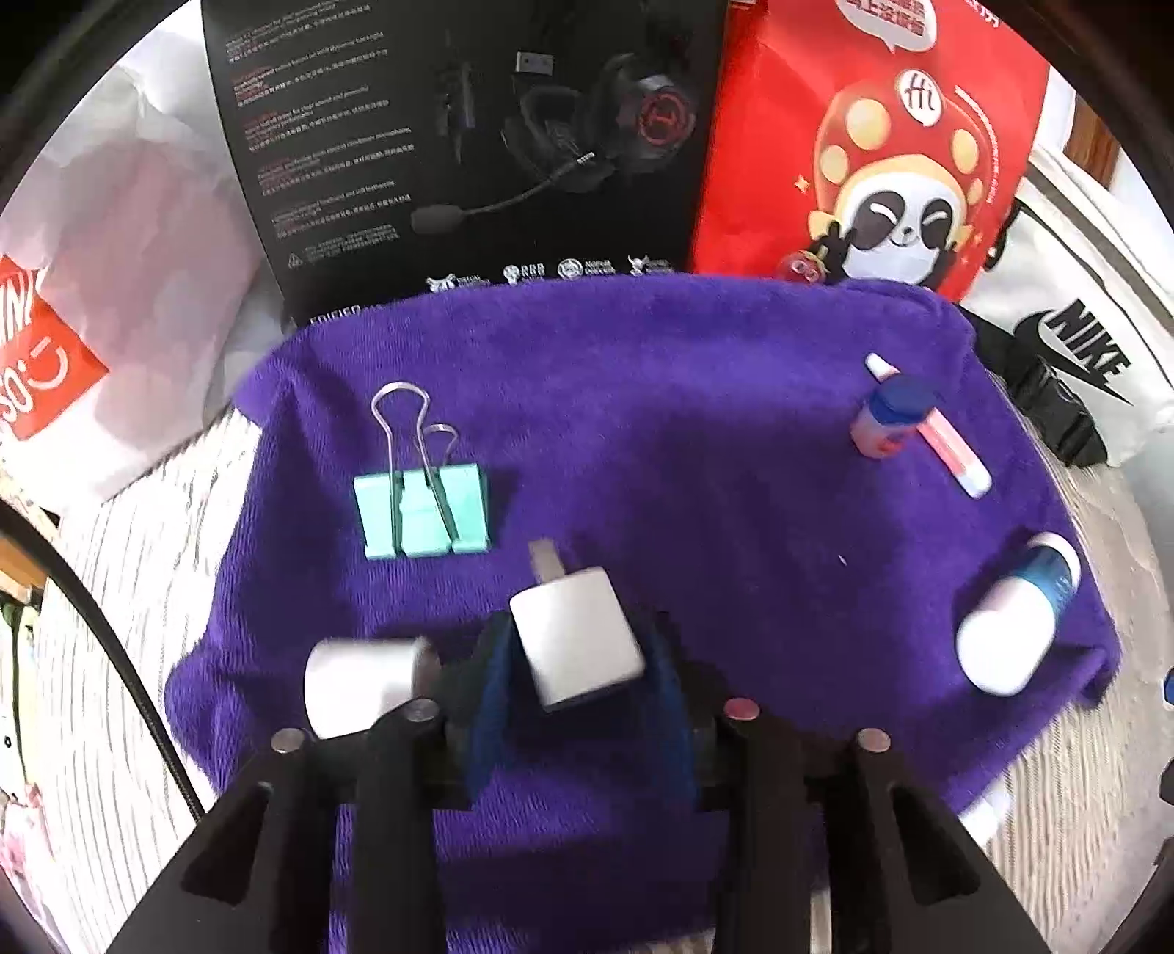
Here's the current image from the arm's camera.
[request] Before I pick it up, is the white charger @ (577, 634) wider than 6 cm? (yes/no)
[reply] No
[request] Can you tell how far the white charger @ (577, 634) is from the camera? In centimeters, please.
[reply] 10.3 cm
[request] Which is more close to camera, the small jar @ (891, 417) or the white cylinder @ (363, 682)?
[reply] The white cylinder
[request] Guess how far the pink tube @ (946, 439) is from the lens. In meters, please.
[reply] 0.158 m
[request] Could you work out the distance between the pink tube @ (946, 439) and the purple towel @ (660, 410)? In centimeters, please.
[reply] 14.3 cm
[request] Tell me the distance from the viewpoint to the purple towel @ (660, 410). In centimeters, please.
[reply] 17.0 cm
